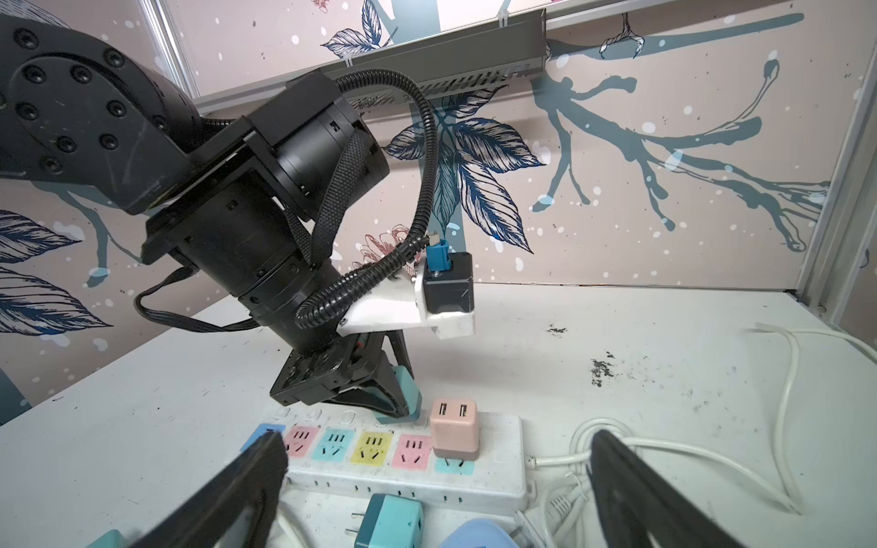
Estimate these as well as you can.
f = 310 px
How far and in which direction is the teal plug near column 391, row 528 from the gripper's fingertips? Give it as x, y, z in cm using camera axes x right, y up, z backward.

-3.5, -14.0, -14.7

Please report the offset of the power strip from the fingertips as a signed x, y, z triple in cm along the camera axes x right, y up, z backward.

-7.8, -11.9, -20.2

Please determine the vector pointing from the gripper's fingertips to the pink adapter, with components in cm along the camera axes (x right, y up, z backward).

1.6, -7.7, -16.8

